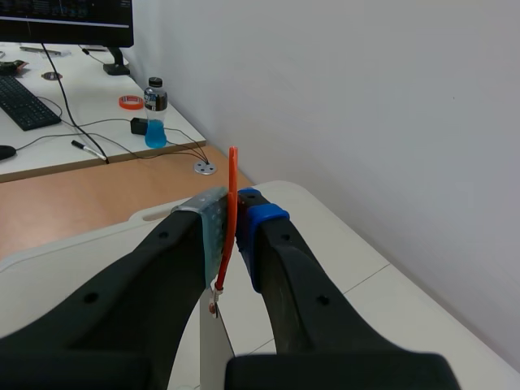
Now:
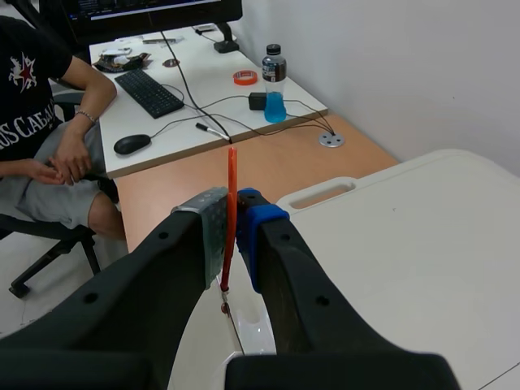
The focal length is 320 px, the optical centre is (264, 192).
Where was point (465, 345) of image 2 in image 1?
[259, 321]
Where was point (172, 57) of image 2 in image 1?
[53, 70]
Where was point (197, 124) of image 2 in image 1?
[73, 142]
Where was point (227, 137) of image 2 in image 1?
[104, 157]
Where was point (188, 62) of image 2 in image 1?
[72, 78]
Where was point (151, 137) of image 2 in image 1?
[17, 149]
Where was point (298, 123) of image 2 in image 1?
[176, 150]
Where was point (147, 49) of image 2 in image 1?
[24, 57]
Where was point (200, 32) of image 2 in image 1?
[87, 52]
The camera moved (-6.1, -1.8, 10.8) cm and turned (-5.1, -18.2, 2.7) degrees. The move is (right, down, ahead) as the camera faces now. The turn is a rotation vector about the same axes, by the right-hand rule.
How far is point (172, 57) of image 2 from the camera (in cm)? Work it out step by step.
In image 1: (53, 70)
Lens distortion: small
Without the rotation = (53, 70) rotated by (5.1, 18.2, -2.7) degrees = (167, 63)
Disparity in y = 63 − 57 = 6 px, too small to triangulate
Depth ≈ 138.9 cm
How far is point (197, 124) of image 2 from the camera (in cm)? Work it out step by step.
In image 1: (73, 142)
Lens distortion: small
Without the rotation = (73, 142) rotated by (5.1, 18.2, -2.7) degrees = (188, 126)
Disparity in x = 188 − 197 = -9 px, too small to triangulate
Depth ≈ 96.9 cm
